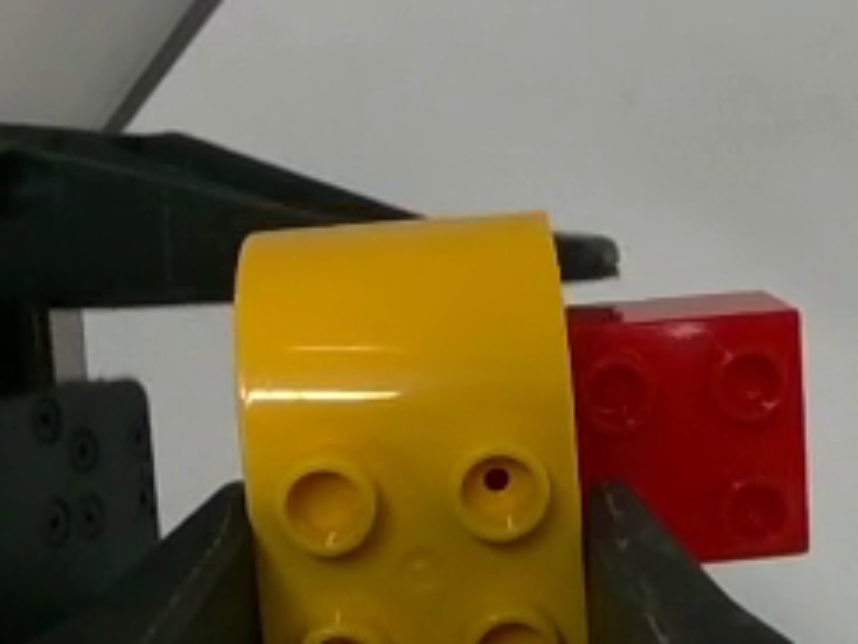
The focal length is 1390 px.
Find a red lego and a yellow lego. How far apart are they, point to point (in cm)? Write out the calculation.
Red lego: at (691, 383), depth ≈ 15.2 cm
Yellow lego: at (400, 348), depth ≈ 13.1 cm
Offset across the image ≈ 3.1 cm
Depth offset = 15.2 - 13.1 = 2.1 cm
Total distance = √(offset across the image² + depth offset²) = √(3.1² + 2.1²) = 3.7 cm
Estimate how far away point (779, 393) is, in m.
0.152
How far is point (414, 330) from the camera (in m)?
0.132
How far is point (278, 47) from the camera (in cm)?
65.9
